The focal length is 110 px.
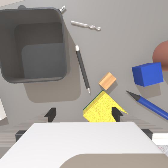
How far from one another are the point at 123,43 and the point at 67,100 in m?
0.183

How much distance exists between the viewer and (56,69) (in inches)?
9.58

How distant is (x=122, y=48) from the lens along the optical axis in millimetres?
242

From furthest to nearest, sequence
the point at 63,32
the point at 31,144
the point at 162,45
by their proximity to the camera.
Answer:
the point at 162,45
the point at 63,32
the point at 31,144

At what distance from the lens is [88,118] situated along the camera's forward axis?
22.8 cm

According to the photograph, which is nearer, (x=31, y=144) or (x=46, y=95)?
(x=31, y=144)

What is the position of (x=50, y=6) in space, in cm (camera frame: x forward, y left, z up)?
(22.6, 7.1, 16.3)

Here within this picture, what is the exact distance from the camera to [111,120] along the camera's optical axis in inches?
9.04

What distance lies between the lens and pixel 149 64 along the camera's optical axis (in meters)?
0.215

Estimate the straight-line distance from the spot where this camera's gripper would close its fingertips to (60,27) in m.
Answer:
0.186

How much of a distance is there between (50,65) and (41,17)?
9.2 centimetres

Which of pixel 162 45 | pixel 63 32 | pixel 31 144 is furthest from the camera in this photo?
pixel 162 45

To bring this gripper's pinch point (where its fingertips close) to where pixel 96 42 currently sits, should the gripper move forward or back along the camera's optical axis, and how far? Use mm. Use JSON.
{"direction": "forward", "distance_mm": 96}

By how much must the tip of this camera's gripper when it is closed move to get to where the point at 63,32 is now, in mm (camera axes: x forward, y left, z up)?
(39, 35, 123)

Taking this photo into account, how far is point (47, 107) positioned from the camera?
0.851ft

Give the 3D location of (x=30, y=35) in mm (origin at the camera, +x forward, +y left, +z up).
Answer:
(232, 114, 103)

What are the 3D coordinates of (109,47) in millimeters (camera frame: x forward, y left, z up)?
(241, -57, 81)

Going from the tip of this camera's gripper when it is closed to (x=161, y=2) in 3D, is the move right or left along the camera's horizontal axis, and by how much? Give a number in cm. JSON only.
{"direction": "right", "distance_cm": 16.4}

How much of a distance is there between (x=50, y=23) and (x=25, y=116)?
221 millimetres

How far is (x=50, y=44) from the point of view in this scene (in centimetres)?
23.5

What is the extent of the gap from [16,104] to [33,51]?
0.130m

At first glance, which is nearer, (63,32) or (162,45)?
(63,32)

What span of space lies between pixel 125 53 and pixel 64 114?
0.202 metres

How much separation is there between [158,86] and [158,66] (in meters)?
0.069

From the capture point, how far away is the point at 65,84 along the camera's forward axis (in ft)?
0.826

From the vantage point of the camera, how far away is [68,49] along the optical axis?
0.238 metres

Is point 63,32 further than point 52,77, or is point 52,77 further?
point 52,77
